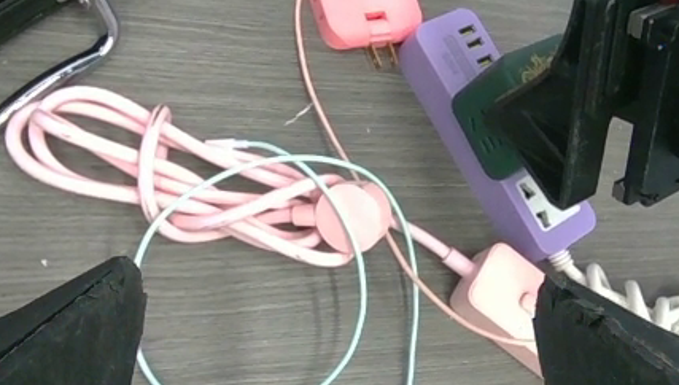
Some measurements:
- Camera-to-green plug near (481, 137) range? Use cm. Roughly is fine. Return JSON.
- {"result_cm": 39}
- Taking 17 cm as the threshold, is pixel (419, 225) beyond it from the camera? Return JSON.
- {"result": true}
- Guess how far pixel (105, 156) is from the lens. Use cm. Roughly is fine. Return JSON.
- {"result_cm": 34}
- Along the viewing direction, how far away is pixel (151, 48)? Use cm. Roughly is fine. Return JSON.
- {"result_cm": 38}
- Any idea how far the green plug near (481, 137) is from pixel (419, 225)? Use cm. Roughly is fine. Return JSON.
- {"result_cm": 6}
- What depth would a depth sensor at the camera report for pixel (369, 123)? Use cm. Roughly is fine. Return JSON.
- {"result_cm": 42}
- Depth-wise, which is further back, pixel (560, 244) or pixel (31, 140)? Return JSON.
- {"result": "pixel (560, 244)"}
